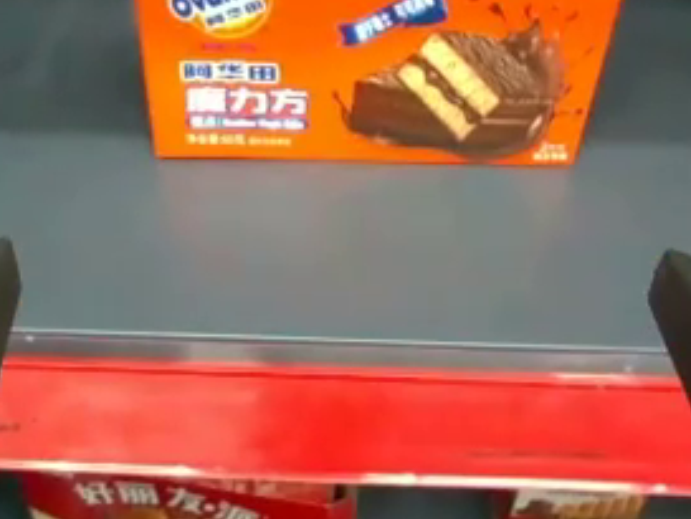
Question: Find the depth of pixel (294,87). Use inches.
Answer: 13.2 inches

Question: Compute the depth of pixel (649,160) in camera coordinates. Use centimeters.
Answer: 36.7 centimeters

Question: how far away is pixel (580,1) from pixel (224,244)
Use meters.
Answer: 0.162 meters

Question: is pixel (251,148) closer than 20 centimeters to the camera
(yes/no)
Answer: no

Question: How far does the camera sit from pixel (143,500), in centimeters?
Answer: 55.2 centimeters

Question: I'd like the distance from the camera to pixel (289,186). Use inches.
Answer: 13.4 inches

